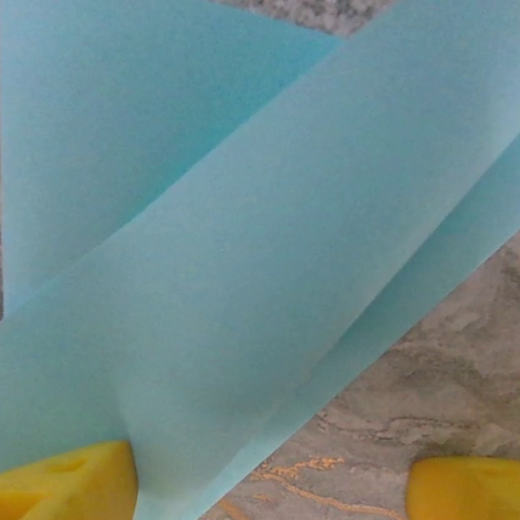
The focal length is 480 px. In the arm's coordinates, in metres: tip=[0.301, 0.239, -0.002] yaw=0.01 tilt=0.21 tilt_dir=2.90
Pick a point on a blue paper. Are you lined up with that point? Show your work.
Blue paper: pixel (259, 270)
Spot straight below the gripper: (290, 462)
Error right in the image ≈ -0.004 m
Error up in the image ≈ 0.041 m
Image right, in the arm's axes = (cos(yaw), sin(yaw)) = (cos(0.01), sin(0.01)) = (1.000, 0.010)
Image up, in the arm's axes = (-sin(yaw), cos(yaw)) = (-0.010, 1.000)
Move = error right · image right + error up · image up = -0.004 · (1.000, 0.010) + 0.041 · (-0.010, 1.000) = (-0.004, 0.041) m
Goal = tip + move = (0.301, 0.239) + (-0.004, 0.041) = (0.297, 0.280) m
Length of the move = √((-0.004)² + 0.041²) = 0.041 m
Lined up (within 0.02 m)? 0.041 ≥ 0.02, so no
